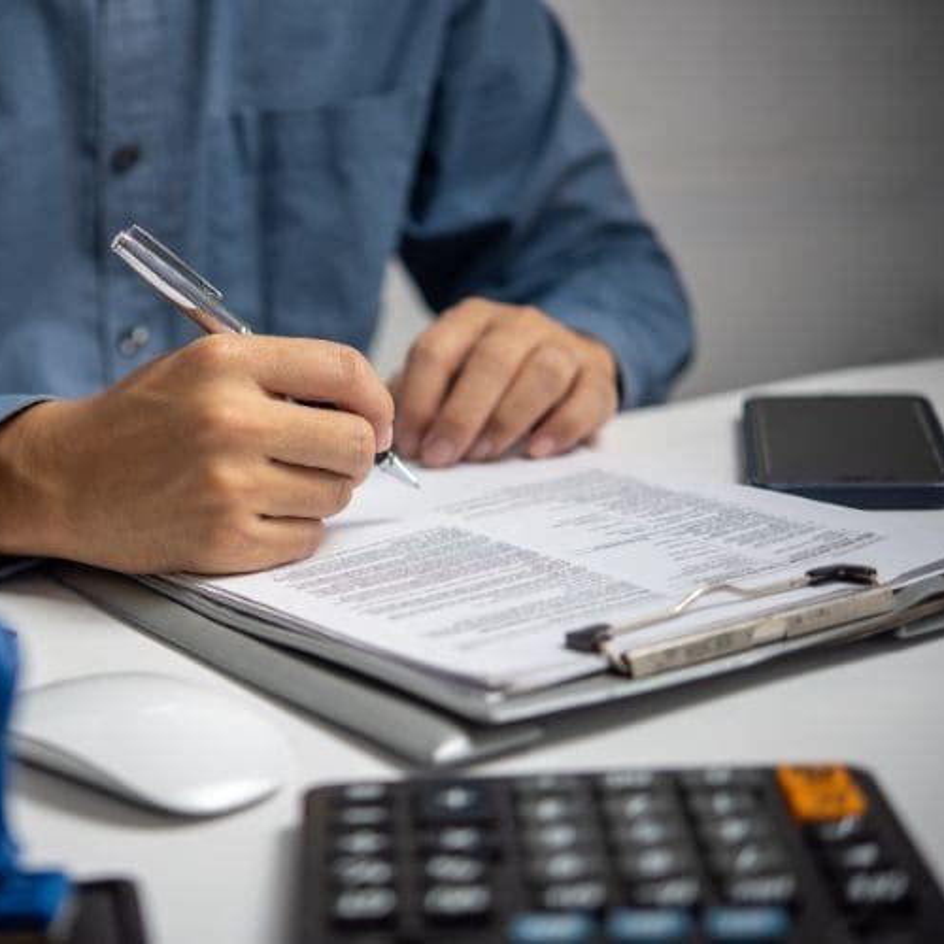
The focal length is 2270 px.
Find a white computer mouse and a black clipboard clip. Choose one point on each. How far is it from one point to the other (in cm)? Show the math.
White computer mouse: pixel (153, 741), depth ≈ 66.2 cm
Black clipboard clip: pixel (737, 629), depth ≈ 71.4 cm
Offset across the image ≈ 18.4 cm
Depth offset = 71.4 - 66.2 = 5.2 cm
Total distance = √(offset across the image² + depth offset²) = √(18.4² + 5.2²) = 19.1 cm
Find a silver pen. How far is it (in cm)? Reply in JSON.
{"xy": [204, 304], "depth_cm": 86.3}
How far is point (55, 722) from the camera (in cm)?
67.4
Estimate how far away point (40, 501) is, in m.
0.82
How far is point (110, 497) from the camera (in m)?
0.81
